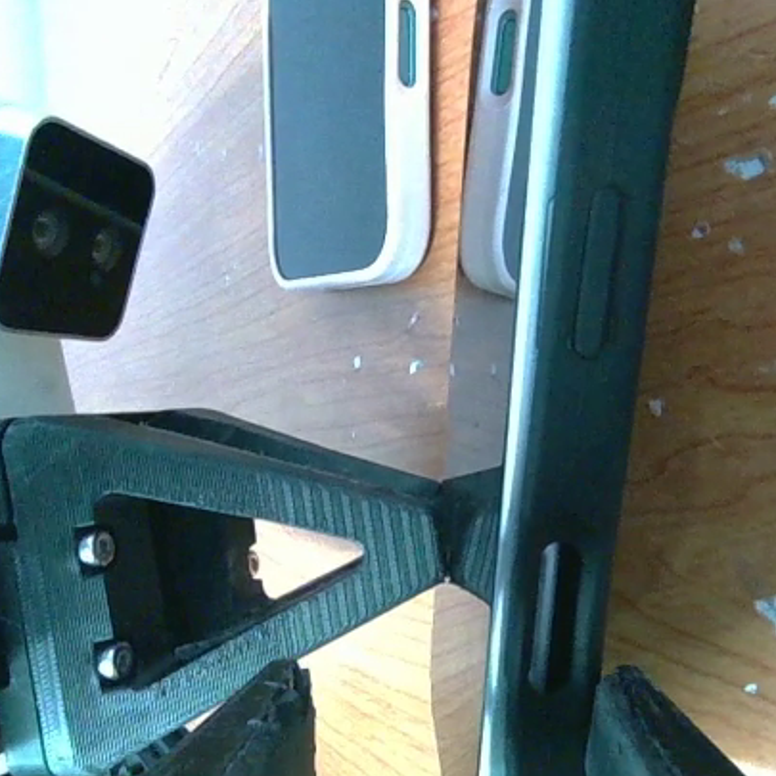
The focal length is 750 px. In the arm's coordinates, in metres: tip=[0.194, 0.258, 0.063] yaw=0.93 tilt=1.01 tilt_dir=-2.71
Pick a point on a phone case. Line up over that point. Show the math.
Phone case: at (345, 46)
Spot straight below the gripper: (720, 615)
Error right in the image ≈ -0.098 m
Error up in the image ≈ 0.124 m
Image right, in the arm's axes = (cos(yaw), sin(yaw)) = (cos(0.93), sin(0.93)) = (0.598, 0.802)
Image up, in the arm's axes = (-sin(yaw), cos(yaw)) = (-0.802, 0.598)
Move = error right × image right + error up × image up = -0.098 × (0.598, 0.802) + 0.124 × (-0.802, 0.598) = (-0.158, -0.004) m
Goal = tip + move = (0.194, 0.258) + (-0.158, -0.004) = (0.036, 0.254) m
Length of the move = √((-0.158)² + (-0.004)²) = 0.158 m
Lined up already (within 0.02 m)? 0.158 ≥ 0.02, so no
